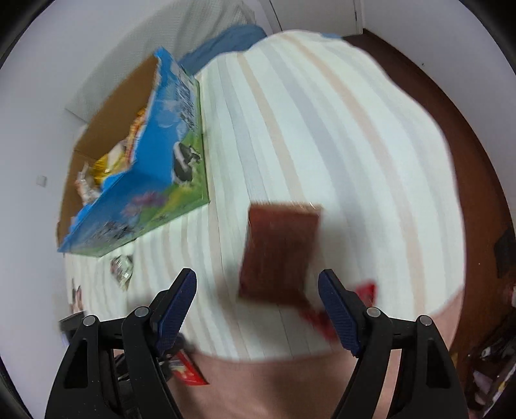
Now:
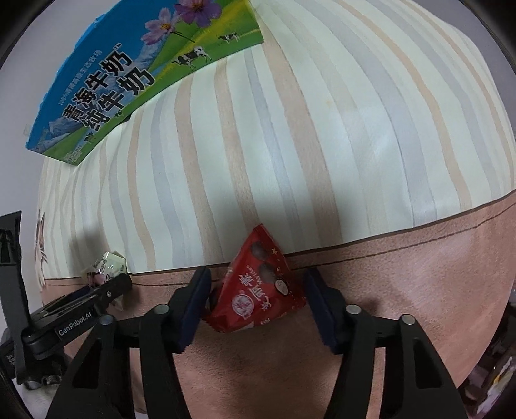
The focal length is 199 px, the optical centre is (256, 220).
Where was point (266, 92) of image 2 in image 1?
[204, 268]
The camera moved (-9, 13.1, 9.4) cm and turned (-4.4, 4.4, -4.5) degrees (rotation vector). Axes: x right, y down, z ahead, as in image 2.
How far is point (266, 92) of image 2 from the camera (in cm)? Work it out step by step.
Same point in image 1: (204, 268)
Lens distortion: too large to triangulate
Estimated depth ≈ 12.7 cm
